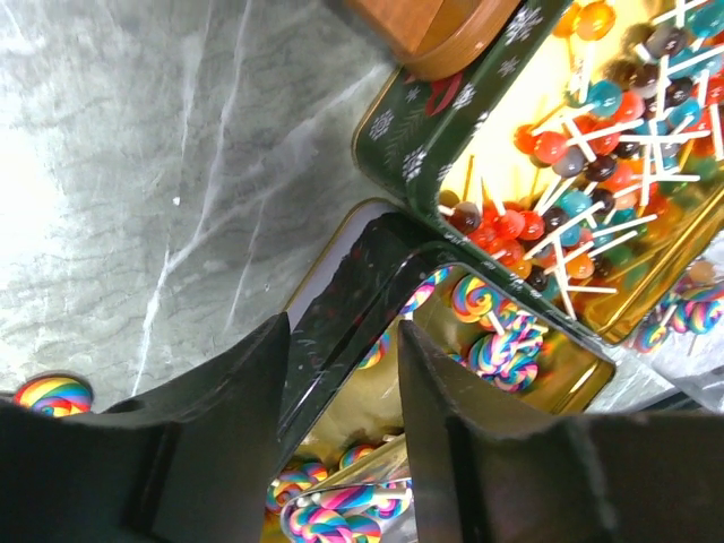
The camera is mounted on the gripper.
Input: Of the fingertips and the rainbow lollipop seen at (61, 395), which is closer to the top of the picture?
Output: The fingertips
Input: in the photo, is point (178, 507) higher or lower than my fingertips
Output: Lower
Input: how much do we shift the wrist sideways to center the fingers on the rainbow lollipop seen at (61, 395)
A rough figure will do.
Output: Left: 4 inches
